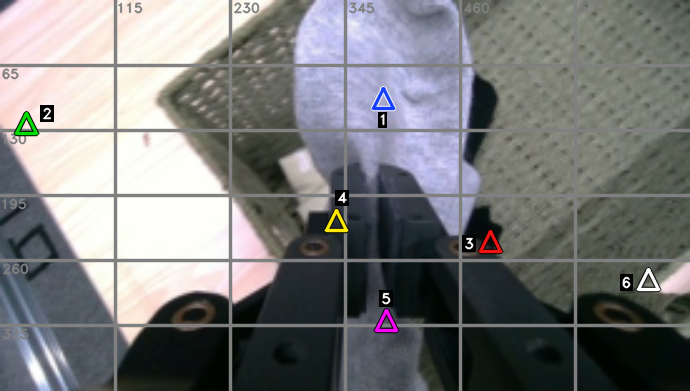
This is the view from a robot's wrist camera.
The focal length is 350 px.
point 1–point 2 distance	0.384 m
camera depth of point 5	0.109 m
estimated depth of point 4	0.085 m
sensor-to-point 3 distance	0.251 m
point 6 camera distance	0.203 m
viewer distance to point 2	0.341 m
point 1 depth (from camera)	0.137 m
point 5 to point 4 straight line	0.043 m
